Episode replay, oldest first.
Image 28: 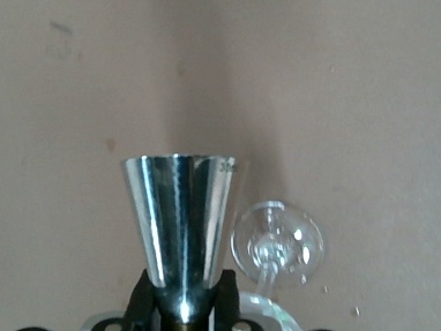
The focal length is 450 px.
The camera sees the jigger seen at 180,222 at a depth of thirteen centimetres.
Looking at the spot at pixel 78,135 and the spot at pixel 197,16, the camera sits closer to the spot at pixel 197,16.
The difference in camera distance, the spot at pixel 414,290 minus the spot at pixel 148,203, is nineteen centimetres.
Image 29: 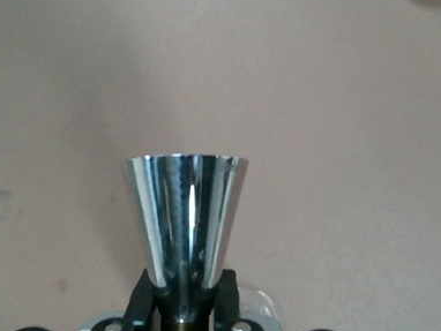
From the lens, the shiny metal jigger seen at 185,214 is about thirteen centimetres away.
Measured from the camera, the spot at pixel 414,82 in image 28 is twenty-eight centimetres away.
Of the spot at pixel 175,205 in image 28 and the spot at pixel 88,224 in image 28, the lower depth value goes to the spot at pixel 175,205 in image 28.
